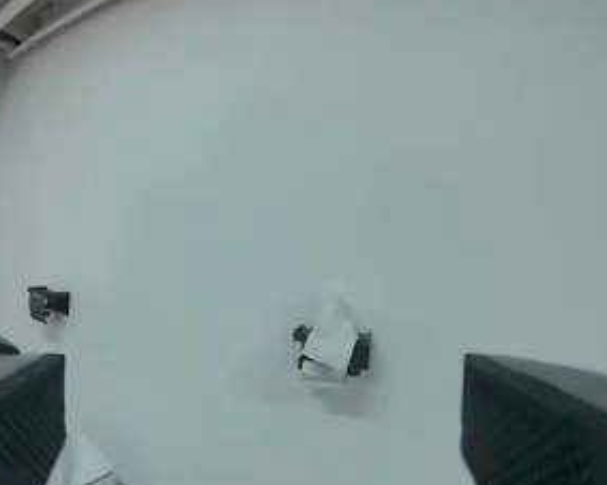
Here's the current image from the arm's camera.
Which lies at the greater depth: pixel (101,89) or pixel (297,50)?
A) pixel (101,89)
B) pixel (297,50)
A) pixel (101,89)

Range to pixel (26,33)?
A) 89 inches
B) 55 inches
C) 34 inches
B) 55 inches

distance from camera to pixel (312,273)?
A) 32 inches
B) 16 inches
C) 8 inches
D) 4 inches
A) 32 inches

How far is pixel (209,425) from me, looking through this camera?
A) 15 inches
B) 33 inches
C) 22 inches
B) 33 inches

